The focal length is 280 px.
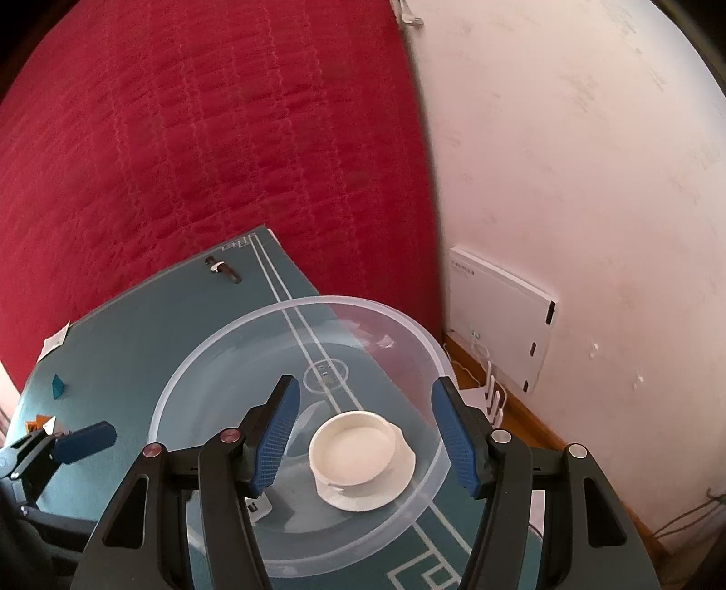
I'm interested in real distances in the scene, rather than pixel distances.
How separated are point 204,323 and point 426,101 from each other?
0.80m

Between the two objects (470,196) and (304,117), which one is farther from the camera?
(470,196)

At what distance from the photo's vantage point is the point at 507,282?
2.186ft

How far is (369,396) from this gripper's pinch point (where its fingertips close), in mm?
75

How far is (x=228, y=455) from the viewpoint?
0.209 ft

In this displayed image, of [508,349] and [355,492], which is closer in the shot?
[355,492]

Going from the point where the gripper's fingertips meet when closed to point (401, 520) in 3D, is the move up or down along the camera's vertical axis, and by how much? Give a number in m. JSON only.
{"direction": "down", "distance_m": 0.058}

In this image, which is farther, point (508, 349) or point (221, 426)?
point (508, 349)

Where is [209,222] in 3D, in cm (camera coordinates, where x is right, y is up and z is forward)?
(-36.4, 20.2, 57.1)

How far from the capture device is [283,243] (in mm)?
671

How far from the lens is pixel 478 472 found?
0.06 metres

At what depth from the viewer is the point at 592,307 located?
44.9 cm

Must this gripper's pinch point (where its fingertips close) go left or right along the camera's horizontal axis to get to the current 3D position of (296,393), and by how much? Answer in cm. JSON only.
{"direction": "left", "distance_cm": 3.0}

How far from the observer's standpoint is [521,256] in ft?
1.98

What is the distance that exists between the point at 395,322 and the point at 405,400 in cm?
6.1

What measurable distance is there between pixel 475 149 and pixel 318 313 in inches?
24.14

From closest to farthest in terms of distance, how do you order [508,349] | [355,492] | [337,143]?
[355,492], [337,143], [508,349]

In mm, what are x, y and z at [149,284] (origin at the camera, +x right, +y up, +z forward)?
(-484, 54, 497)

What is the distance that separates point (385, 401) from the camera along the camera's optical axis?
0.632 ft

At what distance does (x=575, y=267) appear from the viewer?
46.2cm

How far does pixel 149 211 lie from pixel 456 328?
1.02 metres

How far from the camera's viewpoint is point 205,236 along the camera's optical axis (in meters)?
0.58

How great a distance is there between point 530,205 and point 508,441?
61.8 centimetres

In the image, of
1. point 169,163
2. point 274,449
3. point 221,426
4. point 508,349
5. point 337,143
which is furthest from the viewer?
point 508,349

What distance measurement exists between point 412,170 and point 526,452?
805 mm

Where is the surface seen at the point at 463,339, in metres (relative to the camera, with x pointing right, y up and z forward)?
(0.359, -0.112, 0.968)

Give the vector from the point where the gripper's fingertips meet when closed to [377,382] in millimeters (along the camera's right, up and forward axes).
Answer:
(9, -20, 79)
